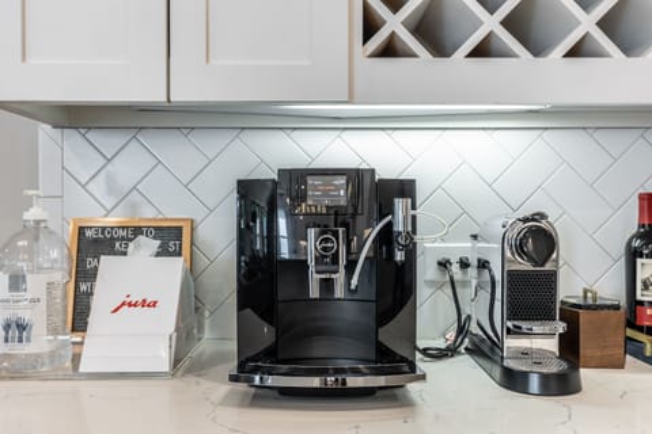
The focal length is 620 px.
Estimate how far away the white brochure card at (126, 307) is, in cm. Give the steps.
Edge pixels: (132, 256), (132, 372)
Physical span ≈ 21.7 cm
Apparent span = 372 − 256 = 116 px
Distance = focal length × physical span / apparent span = 620 × 21.7 / 116 = 116.0 cm
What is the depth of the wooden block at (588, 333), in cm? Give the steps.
Edge pixels: (559, 337), (625, 337)
Physical span ≈ 12.3 cm
Apparent span = 625 − 559 = 66 px
Distance = focal length × physical span / apparent span = 620 × 12.3 / 66 = 115.5 cm
